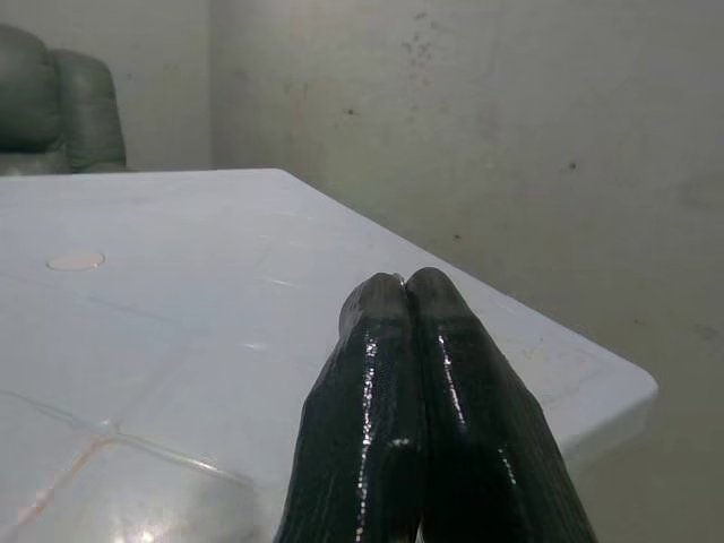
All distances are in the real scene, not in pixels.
the spot at [537, 348]–the spot at [416, 182] distance: 0.529 m
farther item, the spot at [337, 362] vs the spot at [220, 353]: the spot at [220, 353]
the spot at [54, 363] or the spot at [537, 348] farther away: the spot at [537, 348]
the spot at [467, 321] depth from viewpoint: 0.076 m
camera depth of the spot at [379, 139]: 0.930 m
